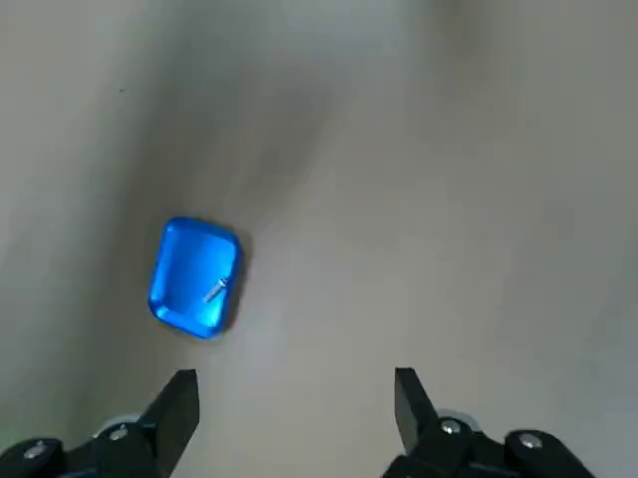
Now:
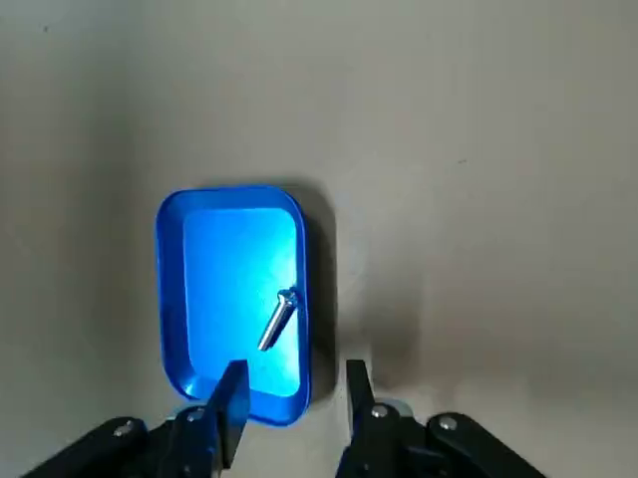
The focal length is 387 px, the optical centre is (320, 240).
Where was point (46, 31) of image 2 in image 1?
[123, 97]
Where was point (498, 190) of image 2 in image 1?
[319, 267]
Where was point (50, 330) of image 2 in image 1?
[70, 267]
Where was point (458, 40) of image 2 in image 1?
[320, 206]
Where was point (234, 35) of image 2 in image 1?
[233, 158]
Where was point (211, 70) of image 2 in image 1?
[217, 168]
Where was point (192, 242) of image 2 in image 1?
[184, 246]
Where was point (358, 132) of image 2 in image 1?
[275, 225]
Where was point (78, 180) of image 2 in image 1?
[119, 188]
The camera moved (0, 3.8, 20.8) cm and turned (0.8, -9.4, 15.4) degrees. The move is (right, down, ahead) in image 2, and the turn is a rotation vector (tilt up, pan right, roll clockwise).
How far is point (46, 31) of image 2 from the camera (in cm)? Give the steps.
In image 1: (123, 97)
Lens distortion: small
With the camera's turn undone = (123, 97) rotated by (-0.8, 9.4, -15.4) degrees = (170, 158)
Disparity in y = 158 - 31 = 127 px
Pixels from centre = 158 - 240 = -82 px
Depth = (focal length * move down - pixels from centre * move ahead) / disparity = (387 * 3.8 - (-82) * 20.8) / 127 = (1470.6 - (-1705.6)) / 127 = 3176.2 / 127 = 25.0 cm
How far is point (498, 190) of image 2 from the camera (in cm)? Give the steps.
In image 1: (319, 267)
Lens distortion: small
With the camera's turn undone = (319, 267) rotated by (-0.8, 9.4, -15.4) degrees = (390, 264)
Disparity in x = 390 - 498 = -108 px
Pixels from centre = 390 - 320 = 70 px
Depth = (focal length * move right - pixels from centre * move ahead) / disparity = (387 * 0 - 70 * 20.8) / (-108) = (0 - 1456) / (-108) = -1456 / (-108) = 13.5 cm
